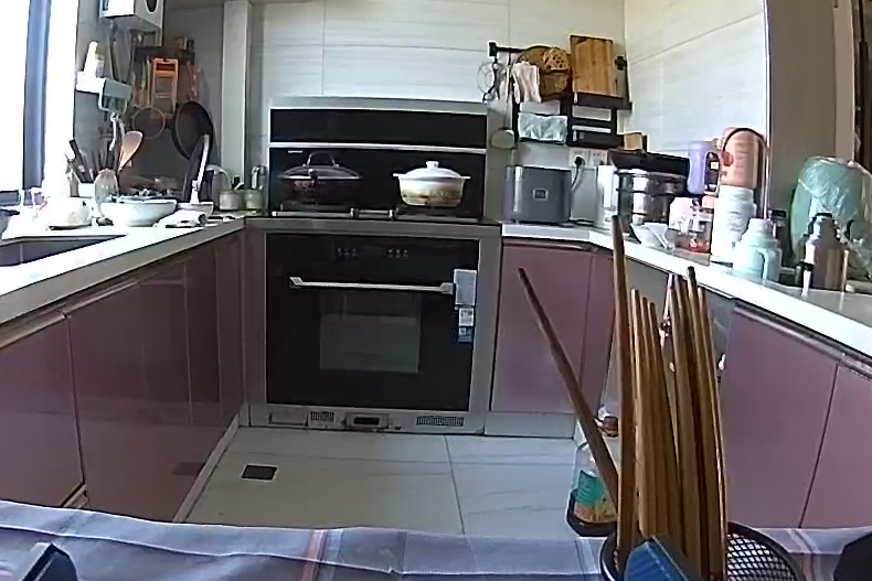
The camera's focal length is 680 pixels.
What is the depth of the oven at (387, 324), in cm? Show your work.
Real size ≈ 84.5 cm
Edge pixels: (256, 321), (492, 328)
Size in the image = √((492 - 256)² + (328 - 321)²) = 236 px
Depth = focal length · real size / size in the image = 680 · 84.5 / 236 = 243.5 cm
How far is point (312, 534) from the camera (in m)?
0.406
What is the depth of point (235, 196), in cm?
264.8
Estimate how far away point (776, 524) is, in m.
1.037
